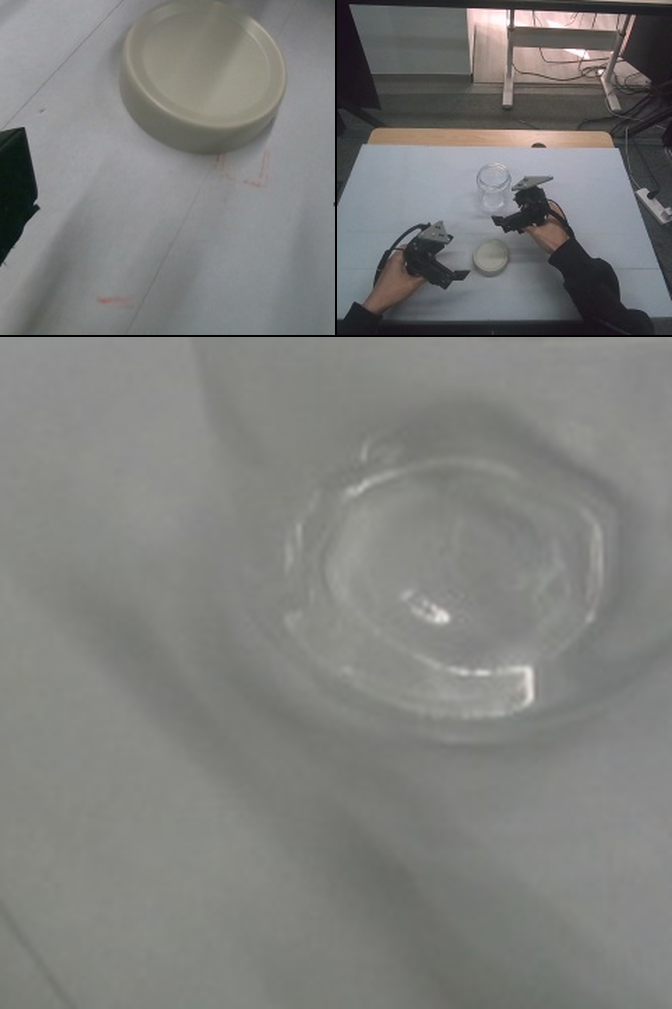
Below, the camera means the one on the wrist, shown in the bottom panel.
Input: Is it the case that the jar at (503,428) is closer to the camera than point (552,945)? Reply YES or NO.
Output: NO.
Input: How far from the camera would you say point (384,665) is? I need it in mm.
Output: About 164 mm.
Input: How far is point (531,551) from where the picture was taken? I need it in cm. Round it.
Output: About 18 cm.
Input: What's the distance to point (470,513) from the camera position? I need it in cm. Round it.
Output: About 18 cm.
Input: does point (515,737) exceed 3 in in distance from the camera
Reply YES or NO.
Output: YES.
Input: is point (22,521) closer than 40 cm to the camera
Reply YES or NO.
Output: YES.
